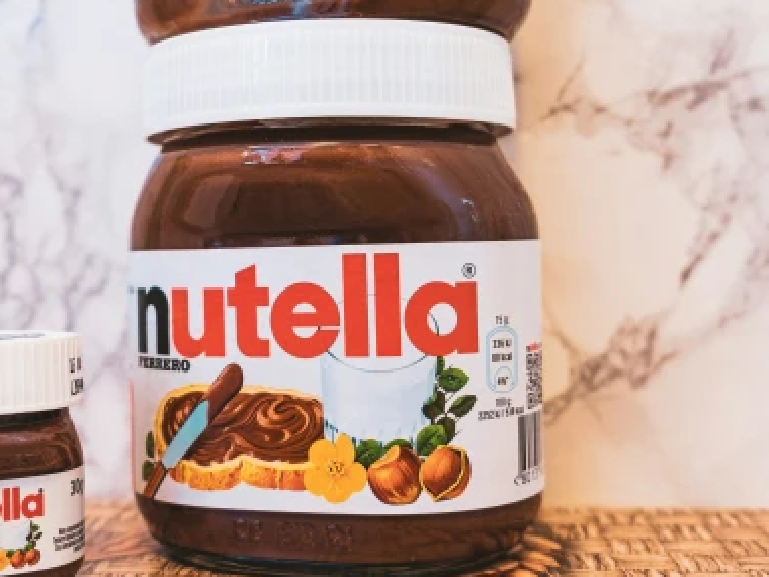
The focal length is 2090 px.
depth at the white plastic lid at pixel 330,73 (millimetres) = 428
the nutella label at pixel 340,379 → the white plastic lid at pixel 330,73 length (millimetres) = 62
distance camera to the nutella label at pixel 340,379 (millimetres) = 424
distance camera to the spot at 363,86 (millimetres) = 428
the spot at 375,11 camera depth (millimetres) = 432
